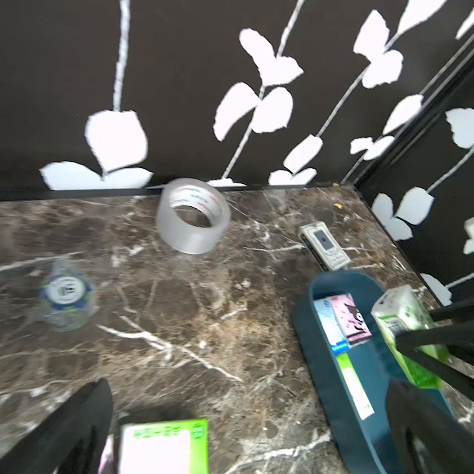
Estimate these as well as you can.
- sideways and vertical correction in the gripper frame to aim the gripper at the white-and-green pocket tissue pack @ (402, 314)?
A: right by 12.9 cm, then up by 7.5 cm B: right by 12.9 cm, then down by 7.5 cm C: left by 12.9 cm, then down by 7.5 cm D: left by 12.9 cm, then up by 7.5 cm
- B: right by 12.9 cm, then down by 7.5 cm
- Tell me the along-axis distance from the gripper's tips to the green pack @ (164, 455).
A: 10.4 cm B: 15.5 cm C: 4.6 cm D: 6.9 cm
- D: 6.9 cm
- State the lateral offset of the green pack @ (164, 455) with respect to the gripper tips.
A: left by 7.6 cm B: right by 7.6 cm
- A: left by 7.6 cm
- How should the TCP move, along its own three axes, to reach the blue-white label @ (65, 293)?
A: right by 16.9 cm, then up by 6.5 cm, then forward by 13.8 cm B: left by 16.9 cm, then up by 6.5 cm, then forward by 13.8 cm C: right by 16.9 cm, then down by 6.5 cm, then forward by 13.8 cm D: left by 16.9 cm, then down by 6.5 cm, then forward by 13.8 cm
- D: left by 16.9 cm, then down by 6.5 cm, then forward by 13.8 cm
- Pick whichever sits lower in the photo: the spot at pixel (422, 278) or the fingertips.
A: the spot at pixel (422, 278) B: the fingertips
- B: the fingertips
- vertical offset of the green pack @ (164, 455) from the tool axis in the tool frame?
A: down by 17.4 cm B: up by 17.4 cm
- A: down by 17.4 cm
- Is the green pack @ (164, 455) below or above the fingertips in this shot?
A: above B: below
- B: below
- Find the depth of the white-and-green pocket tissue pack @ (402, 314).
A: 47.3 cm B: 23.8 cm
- B: 23.8 cm
